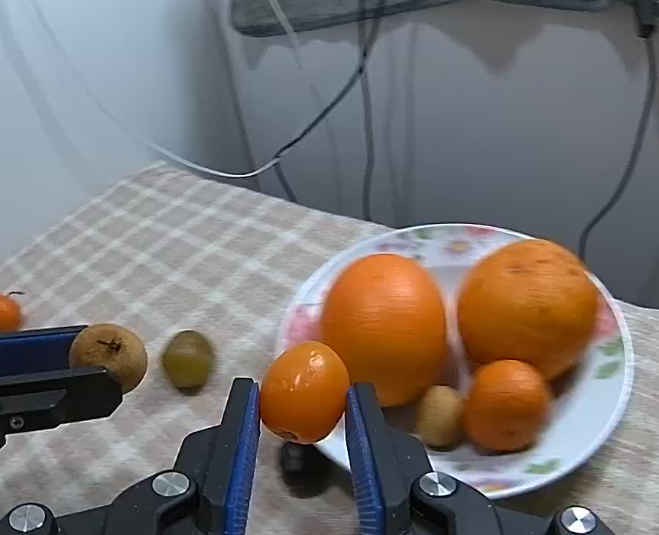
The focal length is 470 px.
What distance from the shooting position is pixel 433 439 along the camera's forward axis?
194mm

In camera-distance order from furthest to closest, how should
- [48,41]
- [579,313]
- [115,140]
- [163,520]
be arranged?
[115,140] → [48,41] → [579,313] → [163,520]

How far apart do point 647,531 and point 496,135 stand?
35.7 centimetres

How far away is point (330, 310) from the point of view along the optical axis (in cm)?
21.3

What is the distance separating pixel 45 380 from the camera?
12.7cm

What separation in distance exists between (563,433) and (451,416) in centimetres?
5.2

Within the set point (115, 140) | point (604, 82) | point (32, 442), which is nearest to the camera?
point (32, 442)

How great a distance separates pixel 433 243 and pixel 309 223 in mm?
115

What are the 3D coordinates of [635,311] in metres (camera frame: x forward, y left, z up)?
(0.254, -0.196, -0.027)

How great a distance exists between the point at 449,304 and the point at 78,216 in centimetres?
38.3

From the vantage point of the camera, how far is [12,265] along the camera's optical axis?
393mm

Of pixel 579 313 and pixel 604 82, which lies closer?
pixel 579 313

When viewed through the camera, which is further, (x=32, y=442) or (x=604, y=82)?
(x=604, y=82)

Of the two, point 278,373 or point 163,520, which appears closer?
point 163,520

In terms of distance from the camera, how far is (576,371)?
0.207 metres

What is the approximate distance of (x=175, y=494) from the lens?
2.86 inches

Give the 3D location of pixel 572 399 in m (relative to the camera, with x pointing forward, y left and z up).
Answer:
(0.196, -0.116, -0.061)

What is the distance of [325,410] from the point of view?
0.117 meters

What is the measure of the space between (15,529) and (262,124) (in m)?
0.596

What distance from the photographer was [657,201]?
13.38 inches

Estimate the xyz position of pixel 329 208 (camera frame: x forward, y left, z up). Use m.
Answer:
(0.620, -0.001, 0.078)

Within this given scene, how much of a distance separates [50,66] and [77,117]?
6.7 cm

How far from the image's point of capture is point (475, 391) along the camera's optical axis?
0.600ft
